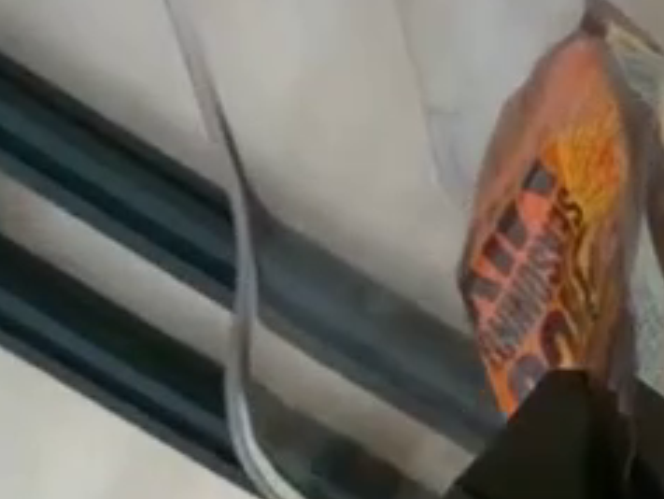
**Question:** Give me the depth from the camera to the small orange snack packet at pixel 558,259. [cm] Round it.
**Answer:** 12

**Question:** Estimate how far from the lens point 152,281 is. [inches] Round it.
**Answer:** 11

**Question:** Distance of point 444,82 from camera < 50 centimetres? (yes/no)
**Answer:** yes

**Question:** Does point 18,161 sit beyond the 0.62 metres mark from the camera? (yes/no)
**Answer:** no

